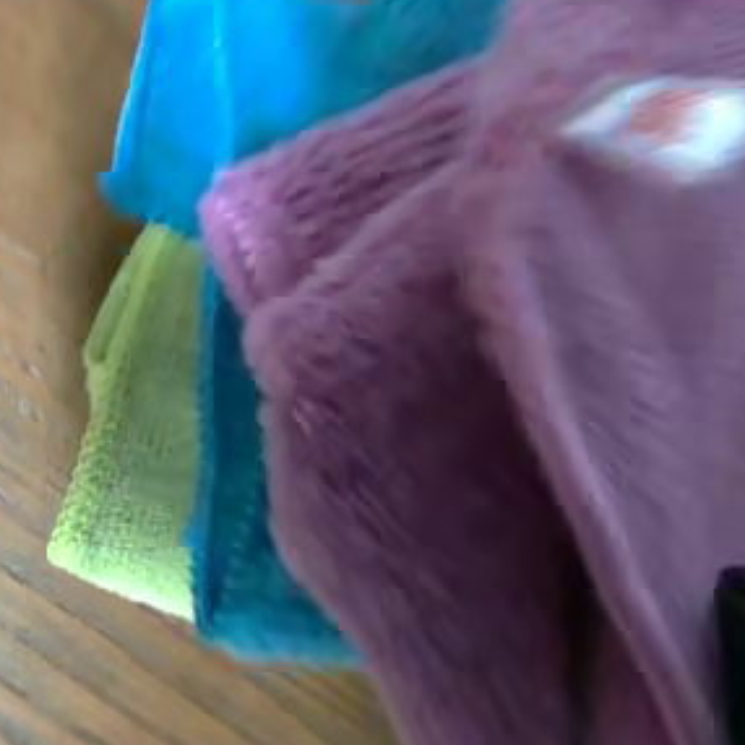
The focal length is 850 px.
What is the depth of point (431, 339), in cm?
10.2
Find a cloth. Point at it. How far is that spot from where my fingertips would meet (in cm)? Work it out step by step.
Where the fingertips would meet: at (294, 608), depth: about 9.5 cm
Cloth: at (126, 511), depth: about 15.5 cm
Forward = object depth - fingertip depth = 15.5 - 9.5 = 6.0 cm
Right of the fingertips: about -3.1 cm
Down from the fingertips: about 0.3 cm
Total distance = sqrt(forward^2 + right^2 + down^2) = sqrt(6.0^2 + (-3.1)^2 + 0.3^2) = 6.8 cm
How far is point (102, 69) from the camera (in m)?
0.188
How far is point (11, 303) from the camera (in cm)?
18.2
